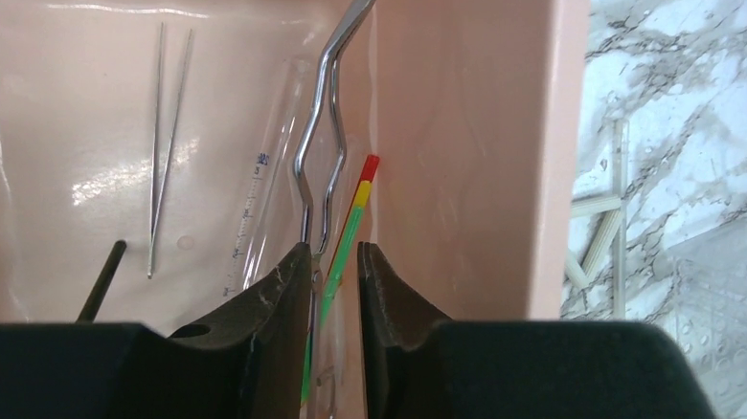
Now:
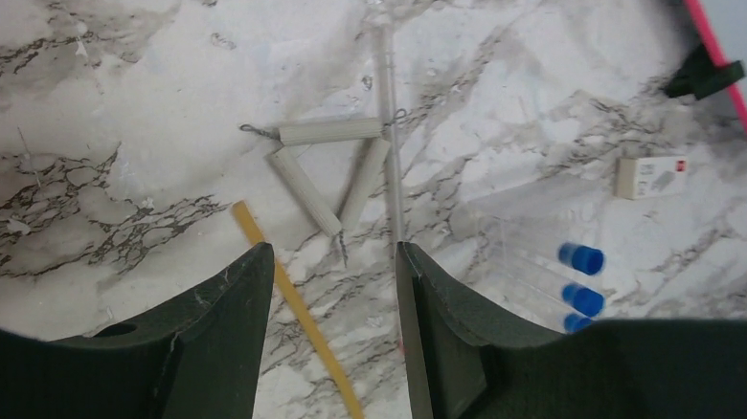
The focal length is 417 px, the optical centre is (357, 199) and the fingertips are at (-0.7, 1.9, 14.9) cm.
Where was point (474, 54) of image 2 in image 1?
[680, 130]
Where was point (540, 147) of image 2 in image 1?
[724, 198]
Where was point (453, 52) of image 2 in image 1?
[665, 131]
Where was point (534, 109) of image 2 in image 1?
[722, 168]
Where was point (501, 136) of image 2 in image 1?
[695, 193]
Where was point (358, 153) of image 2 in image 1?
[595, 221]
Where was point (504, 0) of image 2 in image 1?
[705, 83]
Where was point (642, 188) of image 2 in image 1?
out of view
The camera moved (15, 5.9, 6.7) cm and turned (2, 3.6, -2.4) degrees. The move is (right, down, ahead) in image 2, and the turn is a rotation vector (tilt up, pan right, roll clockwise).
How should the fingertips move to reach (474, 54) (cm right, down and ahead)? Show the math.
Match in image 1: (680, 130)
Lens distortion: small
Corrected for the turn = (680, 130) rotated by (-2, -3.6, 2.4) degrees = (641, 160)
Parallax in x = 641 − 474 = 167 px
Pixels from centre = 641 − 357 = 284 px
Depth = (focal length × move right − pixels from centre × move ahead) ÷ parallax = (417 × 15 − 284 × 6.7) ÷ 167 = (6255 − 1902.8) ÷ 167 = 4352.2 ÷ 167 = 26.1 cm
Right of the camera = (x − centre x) × depth ÷ focal length = (474 − 357) × 26.1 ÷ 417 = 7.3 cm
Down from the camera = (y − centre y) × depth ÷ focal length = (54 − 199) × 26.1 ÷ 417 = -9.1 cm
From the fingertips = (right, down, depth) − fingertips = (7.3, -9.1, 26.1) − (-0.7, 1.9, 14.9) = (8.0, -11.0, 11.2) cm
Between the fingers? no
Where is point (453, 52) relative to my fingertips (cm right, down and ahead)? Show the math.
Match in image 1: (665, 131)
Lens distortion: small
Corrected for the turn = (665, 131) rotated by (-2, -3.6, 2.4) degrees = (627, 160)
Parallax in x = 627 − 453 = 174 px
Pixels from centre = 627 − 357 = 270 px
Depth = (focal length × move right − pixels from centre × move ahead) ÷ parallax = (417 × 15 − 270 × 6.7) ÷ 174 = (6255 − 1809) ÷ 174 = 4446 ÷ 174 = 25.6 cm
Right of the camera = (x − centre x) × depth ÷ focal length = (453 − 357) × 25.6 ÷ 417 = 5.9 cm
Down from the camera = (y − centre y) × depth ÷ focal length = (52 − 199) × 25.6 ÷ 417 = -9.0 cm
From the fingertips = (right, down, depth) − fingertips = (5.9, -9.0, 25.6) − (-0.7, 1.9, 14.9) = (6.6, -10.9, 10.7) cm
Between the fingers? no
